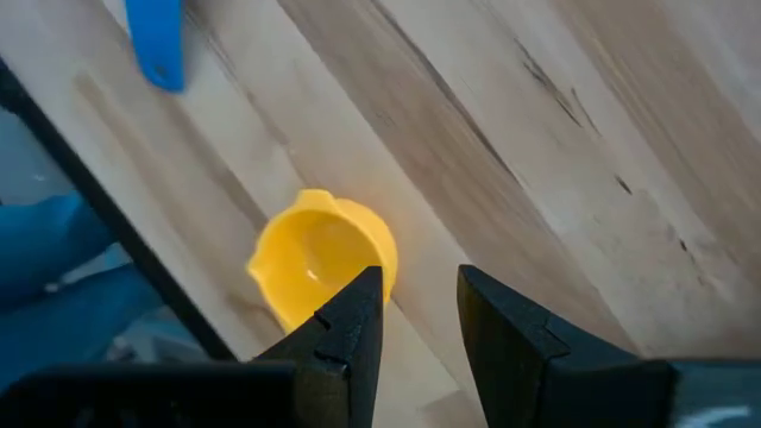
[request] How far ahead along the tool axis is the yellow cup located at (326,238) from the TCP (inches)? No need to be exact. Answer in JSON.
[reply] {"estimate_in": 4}
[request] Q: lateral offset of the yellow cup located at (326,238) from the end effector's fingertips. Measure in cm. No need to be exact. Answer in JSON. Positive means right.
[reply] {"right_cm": -5}
